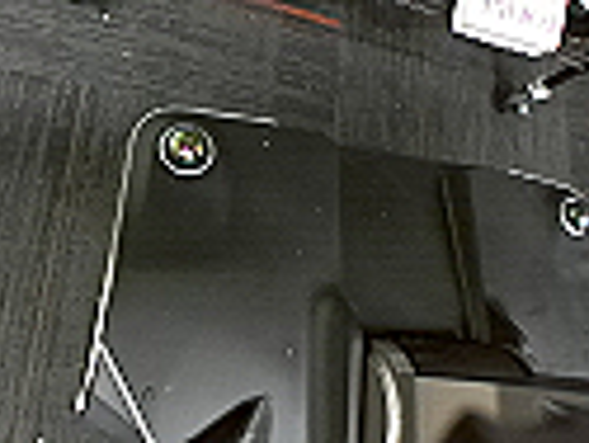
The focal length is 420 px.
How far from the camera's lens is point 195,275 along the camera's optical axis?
411mm

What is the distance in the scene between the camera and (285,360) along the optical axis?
16.11 inches

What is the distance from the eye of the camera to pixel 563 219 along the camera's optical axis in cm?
58.4

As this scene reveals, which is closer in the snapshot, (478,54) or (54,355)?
(54,355)

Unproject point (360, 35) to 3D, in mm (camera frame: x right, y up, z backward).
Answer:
(139, 390, -886)

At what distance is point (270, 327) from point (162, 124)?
0.233 m

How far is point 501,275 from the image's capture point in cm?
52.5

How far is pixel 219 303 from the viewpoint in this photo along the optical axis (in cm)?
40.9

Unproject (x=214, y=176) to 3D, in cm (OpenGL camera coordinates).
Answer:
(-8.2, 4.6, -44.8)

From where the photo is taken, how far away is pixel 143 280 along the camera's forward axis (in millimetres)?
396

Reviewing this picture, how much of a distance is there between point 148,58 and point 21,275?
1.300 feet

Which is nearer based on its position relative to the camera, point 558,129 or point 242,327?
point 242,327

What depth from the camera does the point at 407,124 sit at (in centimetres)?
88.4

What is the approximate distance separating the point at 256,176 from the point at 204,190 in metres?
0.059

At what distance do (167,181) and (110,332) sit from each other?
0.150 meters

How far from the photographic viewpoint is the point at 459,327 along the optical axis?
51.1cm

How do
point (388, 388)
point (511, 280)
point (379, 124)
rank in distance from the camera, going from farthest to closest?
point (379, 124) → point (511, 280) → point (388, 388)
